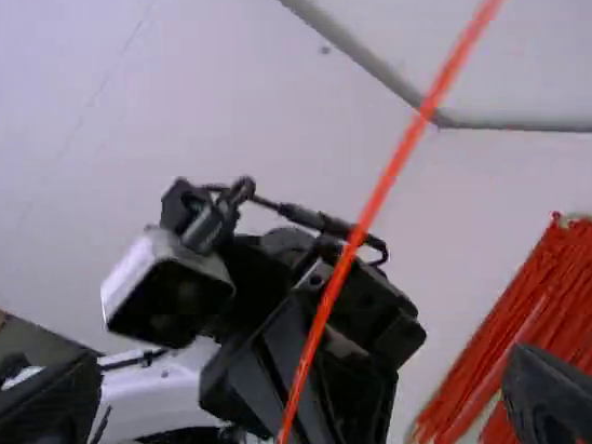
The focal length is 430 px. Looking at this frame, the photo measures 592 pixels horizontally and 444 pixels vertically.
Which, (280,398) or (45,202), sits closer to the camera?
(280,398)

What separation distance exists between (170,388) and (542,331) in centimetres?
40.3

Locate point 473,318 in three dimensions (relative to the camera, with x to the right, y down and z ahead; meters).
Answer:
(0.240, 0.130, 0.570)

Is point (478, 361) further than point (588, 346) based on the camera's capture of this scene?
Yes

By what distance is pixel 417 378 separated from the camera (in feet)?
1.966

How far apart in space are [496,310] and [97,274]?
69.8cm

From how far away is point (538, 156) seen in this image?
62.1 centimetres

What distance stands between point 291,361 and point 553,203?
520 millimetres

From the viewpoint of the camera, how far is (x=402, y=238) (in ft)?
2.673

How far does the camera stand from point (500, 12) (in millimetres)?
495

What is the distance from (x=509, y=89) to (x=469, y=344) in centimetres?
38.6

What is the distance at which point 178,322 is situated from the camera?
181 millimetres

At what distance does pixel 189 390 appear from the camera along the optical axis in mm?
303

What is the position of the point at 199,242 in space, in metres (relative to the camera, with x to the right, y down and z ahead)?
(-0.041, 0.009, 0.179)

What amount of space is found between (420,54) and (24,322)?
1657 mm

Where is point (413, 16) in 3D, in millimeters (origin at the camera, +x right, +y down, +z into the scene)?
(175, -306, 621)

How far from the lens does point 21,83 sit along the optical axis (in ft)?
2.409

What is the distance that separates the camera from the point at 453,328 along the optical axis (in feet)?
1.936

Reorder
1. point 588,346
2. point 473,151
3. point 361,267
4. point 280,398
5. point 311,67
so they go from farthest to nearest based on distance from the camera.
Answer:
point 311,67
point 473,151
point 588,346
point 361,267
point 280,398

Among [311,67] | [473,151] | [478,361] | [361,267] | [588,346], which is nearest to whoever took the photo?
[361,267]

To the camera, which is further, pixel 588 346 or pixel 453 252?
pixel 453 252

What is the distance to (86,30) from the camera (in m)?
0.738

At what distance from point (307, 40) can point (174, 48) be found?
251mm
